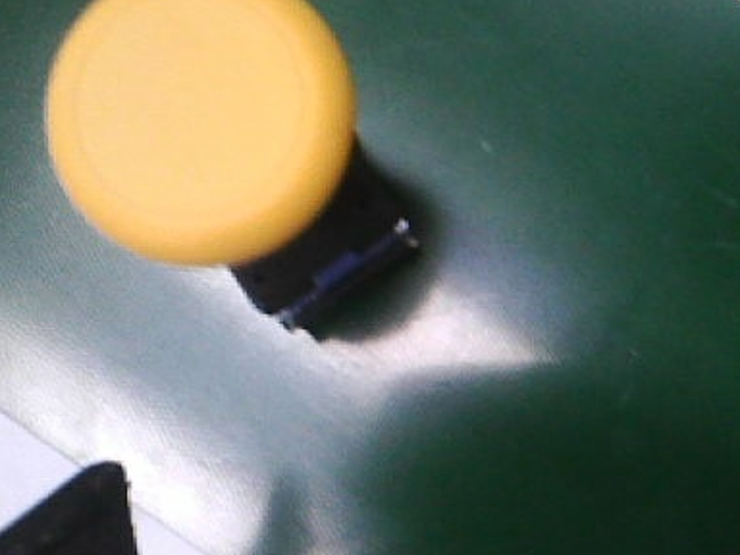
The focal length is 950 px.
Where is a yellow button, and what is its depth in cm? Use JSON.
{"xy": [201, 89], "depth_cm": 10.2}
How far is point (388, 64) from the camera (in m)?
0.190
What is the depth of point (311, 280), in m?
0.147
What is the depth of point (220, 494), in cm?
18.0
